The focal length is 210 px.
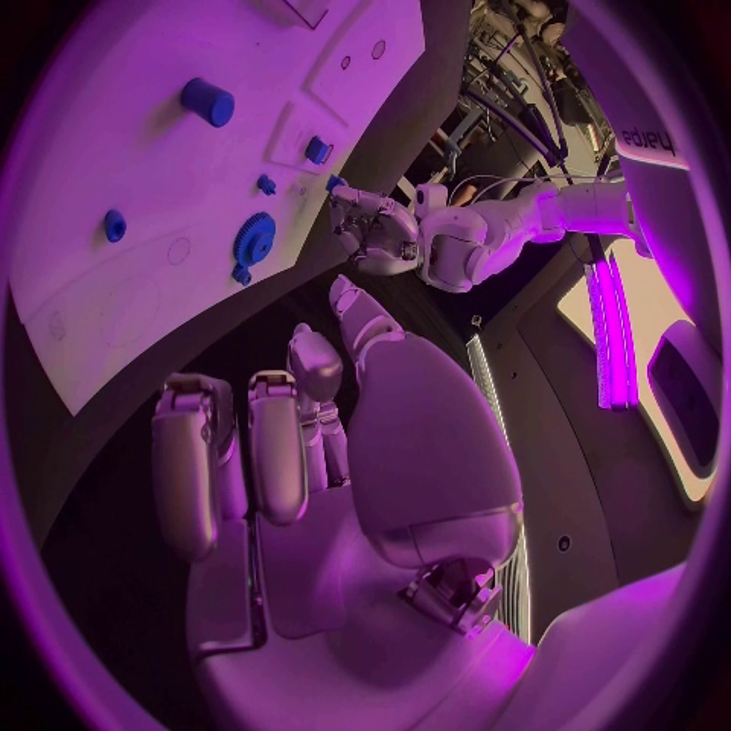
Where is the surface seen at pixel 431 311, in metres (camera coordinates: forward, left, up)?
(2.435, -0.893, 0.540)

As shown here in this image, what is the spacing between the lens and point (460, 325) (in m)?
2.461

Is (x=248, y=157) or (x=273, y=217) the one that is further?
(x=273, y=217)

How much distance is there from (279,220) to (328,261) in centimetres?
35.1

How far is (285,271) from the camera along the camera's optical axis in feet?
1.246

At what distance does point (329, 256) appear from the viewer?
56.3 cm

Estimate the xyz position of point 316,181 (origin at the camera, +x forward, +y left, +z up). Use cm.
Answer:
(24.6, 6.3, 21.0)

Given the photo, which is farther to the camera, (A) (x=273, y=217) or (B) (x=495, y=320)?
(B) (x=495, y=320)

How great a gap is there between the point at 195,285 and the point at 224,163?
0.111 m

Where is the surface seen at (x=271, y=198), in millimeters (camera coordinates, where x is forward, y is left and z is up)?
(198, 104, 157)

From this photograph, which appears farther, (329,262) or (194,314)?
(329,262)

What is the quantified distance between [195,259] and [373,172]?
1.302 ft

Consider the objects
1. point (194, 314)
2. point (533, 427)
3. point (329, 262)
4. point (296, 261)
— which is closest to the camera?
point (194, 314)

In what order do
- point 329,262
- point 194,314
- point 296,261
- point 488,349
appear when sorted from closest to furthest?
point 194,314 < point 296,261 < point 329,262 < point 488,349

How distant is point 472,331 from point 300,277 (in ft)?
8.443

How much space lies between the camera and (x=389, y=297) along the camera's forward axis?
68.98 inches

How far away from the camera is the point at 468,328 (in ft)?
8.066

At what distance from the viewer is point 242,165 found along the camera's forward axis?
132 millimetres

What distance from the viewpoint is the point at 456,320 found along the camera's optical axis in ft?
8.054

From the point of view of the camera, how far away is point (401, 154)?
41.6cm

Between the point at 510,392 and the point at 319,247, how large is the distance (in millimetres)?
1882

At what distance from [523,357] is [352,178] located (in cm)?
210.1

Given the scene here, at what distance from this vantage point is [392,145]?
34.2 cm
